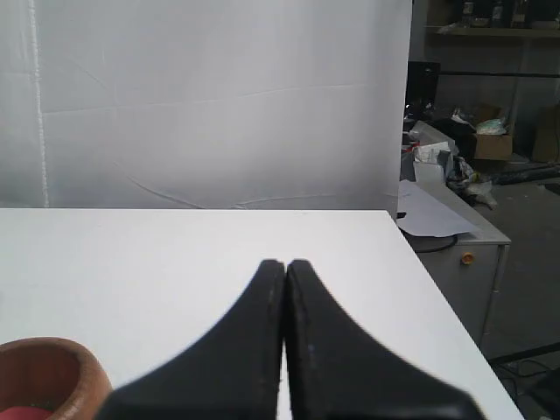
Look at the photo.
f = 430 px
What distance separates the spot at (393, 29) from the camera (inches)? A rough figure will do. About 29 in.
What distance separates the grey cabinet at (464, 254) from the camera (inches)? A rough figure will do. About 39 in.
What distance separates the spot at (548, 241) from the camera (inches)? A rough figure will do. About 76 in.
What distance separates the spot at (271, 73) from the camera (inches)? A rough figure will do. About 30 in.
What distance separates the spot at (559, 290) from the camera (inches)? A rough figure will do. About 63 in.
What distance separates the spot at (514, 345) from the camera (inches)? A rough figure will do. About 52 in.
